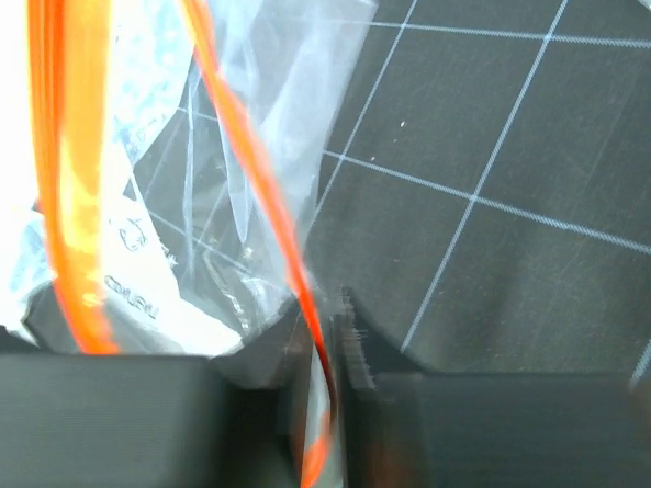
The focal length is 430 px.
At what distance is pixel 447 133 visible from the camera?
11.02 inches

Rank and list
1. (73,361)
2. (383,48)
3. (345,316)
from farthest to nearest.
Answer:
(383,48)
(345,316)
(73,361)

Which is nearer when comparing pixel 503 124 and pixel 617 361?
pixel 617 361

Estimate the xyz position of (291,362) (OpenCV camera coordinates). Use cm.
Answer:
(-0.7, 2.3, 8.4)

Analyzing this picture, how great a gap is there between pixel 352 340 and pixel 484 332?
0.547 ft

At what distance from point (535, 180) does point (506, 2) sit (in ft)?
0.417

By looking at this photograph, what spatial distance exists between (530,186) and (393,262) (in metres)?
0.093

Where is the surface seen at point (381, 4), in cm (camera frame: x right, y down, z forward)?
(4.4, -18.7, 33.6)

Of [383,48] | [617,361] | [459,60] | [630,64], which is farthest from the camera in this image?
[383,48]

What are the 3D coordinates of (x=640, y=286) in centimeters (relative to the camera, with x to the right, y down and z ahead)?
(15.4, 2.1, 20.6)

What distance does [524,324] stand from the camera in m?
0.229

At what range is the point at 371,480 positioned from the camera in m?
0.059

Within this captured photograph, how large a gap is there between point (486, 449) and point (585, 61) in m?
0.282

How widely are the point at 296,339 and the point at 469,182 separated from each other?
0.658 ft

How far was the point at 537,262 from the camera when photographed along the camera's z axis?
0.233m

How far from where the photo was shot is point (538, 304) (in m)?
0.228

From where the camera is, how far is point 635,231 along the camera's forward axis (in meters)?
0.212

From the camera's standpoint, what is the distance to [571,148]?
23.8cm

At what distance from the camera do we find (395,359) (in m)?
0.086

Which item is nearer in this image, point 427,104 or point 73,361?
point 73,361

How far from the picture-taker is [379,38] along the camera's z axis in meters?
0.328

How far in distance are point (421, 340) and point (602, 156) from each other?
0.143 m
